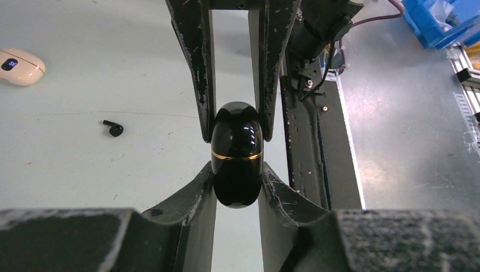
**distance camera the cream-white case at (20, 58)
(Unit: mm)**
313 mm

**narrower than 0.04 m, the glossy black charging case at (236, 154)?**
yes

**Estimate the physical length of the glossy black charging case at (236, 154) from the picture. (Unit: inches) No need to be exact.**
2 in

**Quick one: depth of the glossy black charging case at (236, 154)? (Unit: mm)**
99 mm

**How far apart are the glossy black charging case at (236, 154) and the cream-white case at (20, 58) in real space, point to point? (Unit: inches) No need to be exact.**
15 in

